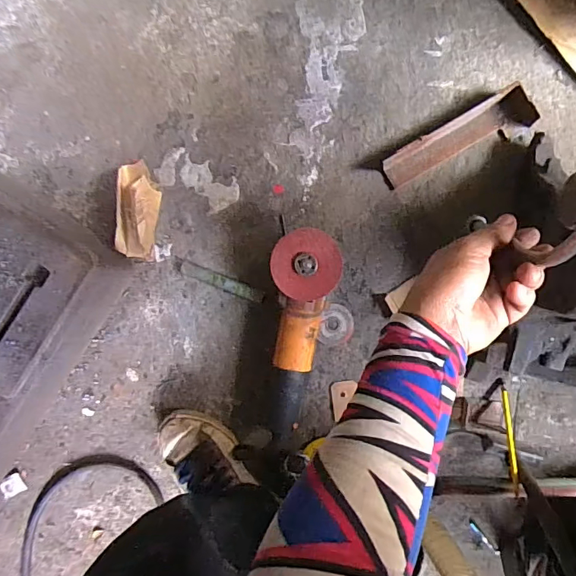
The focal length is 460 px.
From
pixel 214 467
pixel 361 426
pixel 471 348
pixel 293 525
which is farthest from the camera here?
pixel 214 467

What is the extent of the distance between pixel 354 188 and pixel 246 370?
0.323m

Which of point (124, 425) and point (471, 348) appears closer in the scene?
point (471, 348)

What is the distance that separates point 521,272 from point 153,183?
0.556 m

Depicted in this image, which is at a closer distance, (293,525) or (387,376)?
(293,525)

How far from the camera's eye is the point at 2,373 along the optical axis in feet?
2.198

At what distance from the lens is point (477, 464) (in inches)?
25.21

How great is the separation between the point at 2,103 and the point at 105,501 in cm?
64.8

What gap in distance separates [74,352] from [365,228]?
0.477 metres

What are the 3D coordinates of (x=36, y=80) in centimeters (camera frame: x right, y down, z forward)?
(-39.2, -32.5, 77.2)

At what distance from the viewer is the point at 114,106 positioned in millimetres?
739

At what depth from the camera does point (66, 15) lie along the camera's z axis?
77.2 centimetres

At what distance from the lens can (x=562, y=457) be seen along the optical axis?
0.635m

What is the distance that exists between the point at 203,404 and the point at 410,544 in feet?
1.597

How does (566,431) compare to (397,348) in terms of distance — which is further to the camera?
(566,431)

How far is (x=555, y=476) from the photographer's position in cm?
63.3

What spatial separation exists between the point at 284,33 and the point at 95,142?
13.07 inches

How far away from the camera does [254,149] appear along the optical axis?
706 millimetres

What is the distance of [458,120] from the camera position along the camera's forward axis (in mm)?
660

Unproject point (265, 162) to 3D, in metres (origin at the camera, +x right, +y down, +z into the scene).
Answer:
(-0.031, -0.188, 0.704)

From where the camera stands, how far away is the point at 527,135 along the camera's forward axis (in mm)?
651

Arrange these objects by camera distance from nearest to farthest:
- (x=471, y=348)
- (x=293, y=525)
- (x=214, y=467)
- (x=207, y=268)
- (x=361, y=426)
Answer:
(x=293, y=525), (x=361, y=426), (x=471, y=348), (x=214, y=467), (x=207, y=268)

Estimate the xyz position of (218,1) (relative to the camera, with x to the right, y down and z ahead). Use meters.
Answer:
(-0.103, -0.437, 0.731)
